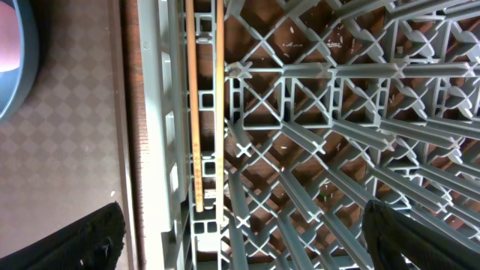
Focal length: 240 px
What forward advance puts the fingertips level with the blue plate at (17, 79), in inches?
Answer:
4.0 in more.
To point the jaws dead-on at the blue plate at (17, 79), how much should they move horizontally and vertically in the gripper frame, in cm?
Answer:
You'd move 16.0 cm to the left and 3.5 cm up.
